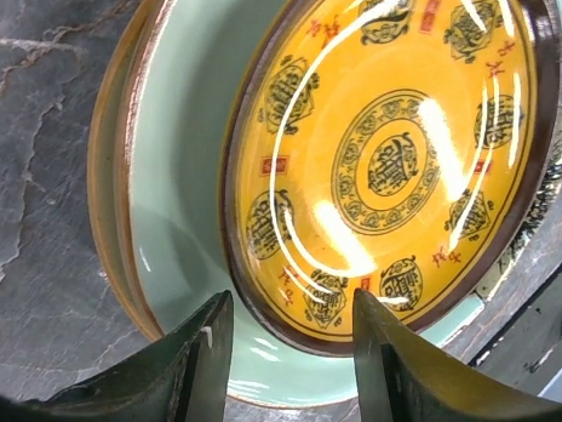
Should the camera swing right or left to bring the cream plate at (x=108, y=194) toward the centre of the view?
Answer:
left
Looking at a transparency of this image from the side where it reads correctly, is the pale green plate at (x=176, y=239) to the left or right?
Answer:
left
